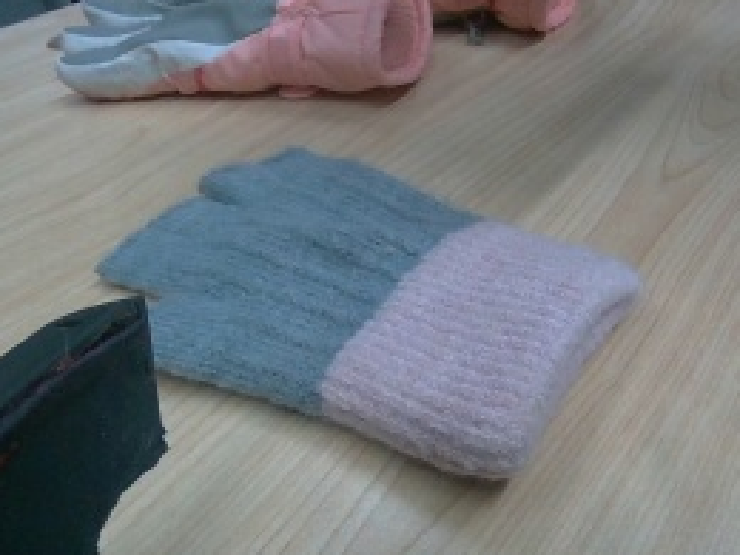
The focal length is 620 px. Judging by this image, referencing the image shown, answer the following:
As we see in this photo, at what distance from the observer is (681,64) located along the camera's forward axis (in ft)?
0.985

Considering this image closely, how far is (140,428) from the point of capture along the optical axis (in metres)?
0.088

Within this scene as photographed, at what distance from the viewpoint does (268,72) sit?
300 mm

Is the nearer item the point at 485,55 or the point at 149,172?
the point at 149,172

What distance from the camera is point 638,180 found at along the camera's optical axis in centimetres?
22.6

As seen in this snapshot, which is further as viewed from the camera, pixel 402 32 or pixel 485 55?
pixel 485 55

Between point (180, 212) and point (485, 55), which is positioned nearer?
point (180, 212)

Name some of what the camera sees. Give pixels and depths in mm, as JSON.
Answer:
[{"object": "pink cuff", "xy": [485, 348], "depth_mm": 143}]

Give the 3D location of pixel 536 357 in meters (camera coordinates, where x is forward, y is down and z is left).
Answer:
(0.136, 0.018, -0.037)

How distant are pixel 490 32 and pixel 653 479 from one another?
289 millimetres

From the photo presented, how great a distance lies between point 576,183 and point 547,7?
154 millimetres

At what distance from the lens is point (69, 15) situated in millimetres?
476

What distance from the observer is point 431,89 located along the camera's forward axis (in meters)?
0.306

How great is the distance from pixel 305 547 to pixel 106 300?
0.116 m

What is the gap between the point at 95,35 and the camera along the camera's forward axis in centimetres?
34.9

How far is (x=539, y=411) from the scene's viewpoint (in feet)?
0.432

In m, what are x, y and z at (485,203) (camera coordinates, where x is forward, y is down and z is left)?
(0.225, -0.027, -0.042)

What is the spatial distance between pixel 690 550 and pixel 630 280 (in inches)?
2.71
